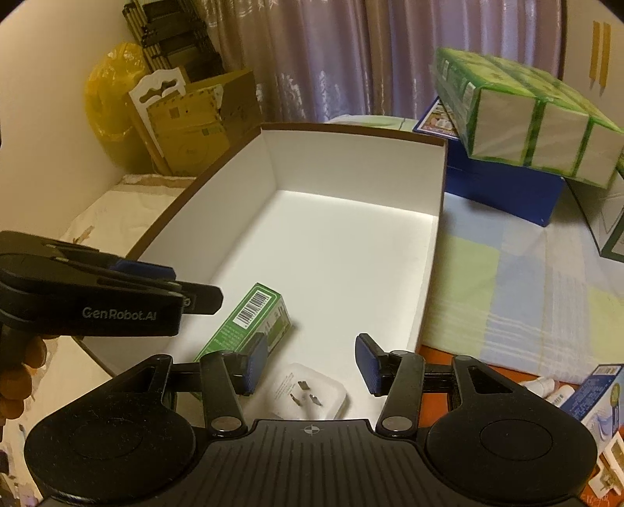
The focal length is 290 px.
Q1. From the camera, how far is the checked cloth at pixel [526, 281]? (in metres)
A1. 0.279 m

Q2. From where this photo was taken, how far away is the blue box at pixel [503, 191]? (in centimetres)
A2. 33.2 cm

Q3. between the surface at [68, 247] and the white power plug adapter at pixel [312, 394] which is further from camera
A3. The white power plug adapter at pixel [312, 394]

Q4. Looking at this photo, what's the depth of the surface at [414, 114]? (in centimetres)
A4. 122.4 cm

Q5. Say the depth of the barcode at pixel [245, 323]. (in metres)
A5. 0.239 m

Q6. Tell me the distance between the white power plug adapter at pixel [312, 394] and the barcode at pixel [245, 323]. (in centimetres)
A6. 8.0 cm

